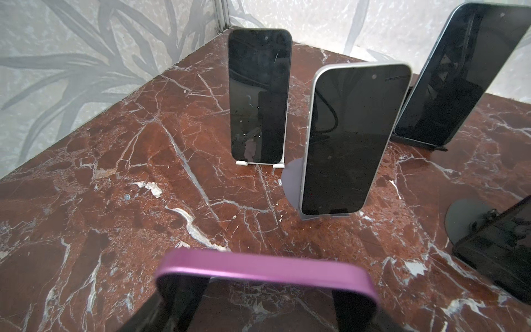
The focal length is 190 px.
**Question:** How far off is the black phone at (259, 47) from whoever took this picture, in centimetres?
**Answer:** 20.6 centimetres

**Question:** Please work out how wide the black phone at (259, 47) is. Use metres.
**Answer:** 0.071 metres

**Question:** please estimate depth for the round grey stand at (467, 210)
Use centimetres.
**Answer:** 23.4 centimetres

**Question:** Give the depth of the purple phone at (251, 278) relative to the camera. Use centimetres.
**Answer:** 5.3 centimetres

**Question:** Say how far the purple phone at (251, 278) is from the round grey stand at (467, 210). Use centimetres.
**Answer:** 32.1 centimetres

